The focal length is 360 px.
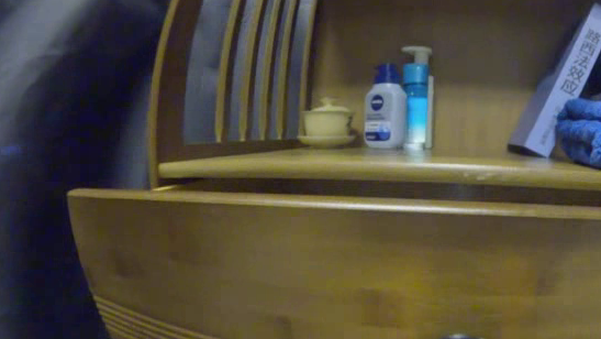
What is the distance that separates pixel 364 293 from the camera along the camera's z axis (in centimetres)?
15.4

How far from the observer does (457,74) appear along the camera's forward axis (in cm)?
57.8

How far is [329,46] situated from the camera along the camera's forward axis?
66.8cm

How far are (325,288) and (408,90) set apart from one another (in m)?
0.42

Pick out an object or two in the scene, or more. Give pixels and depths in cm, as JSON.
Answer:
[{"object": "drawer", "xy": [460, 285], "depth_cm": 13.5}]

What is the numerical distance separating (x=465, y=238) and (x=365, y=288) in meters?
0.05

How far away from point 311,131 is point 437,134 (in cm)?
22.9

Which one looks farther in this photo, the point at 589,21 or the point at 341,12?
the point at 341,12

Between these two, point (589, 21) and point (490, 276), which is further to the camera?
point (589, 21)

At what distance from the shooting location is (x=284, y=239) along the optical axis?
6.67 inches

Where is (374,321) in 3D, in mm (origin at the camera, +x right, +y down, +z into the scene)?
(30, 81, 152)

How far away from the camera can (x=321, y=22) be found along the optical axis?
66.1 centimetres

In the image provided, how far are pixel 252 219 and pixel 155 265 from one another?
9.1 cm

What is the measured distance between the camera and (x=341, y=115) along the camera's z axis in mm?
529

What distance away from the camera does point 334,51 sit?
0.67m

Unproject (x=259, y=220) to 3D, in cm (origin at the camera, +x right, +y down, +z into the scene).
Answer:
(-2.1, 2.7, 17.5)

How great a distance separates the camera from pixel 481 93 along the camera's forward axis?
561 mm

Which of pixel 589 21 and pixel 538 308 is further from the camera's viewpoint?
pixel 589 21
